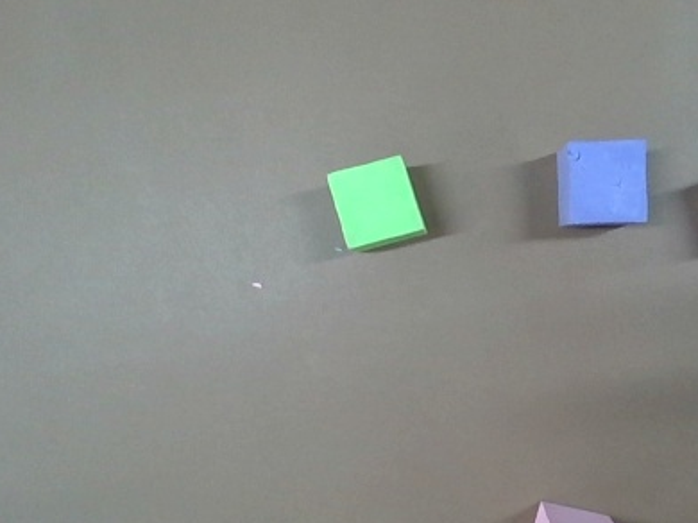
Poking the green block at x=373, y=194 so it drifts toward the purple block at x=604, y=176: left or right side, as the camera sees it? Left.
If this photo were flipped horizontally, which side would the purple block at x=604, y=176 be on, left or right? Left.
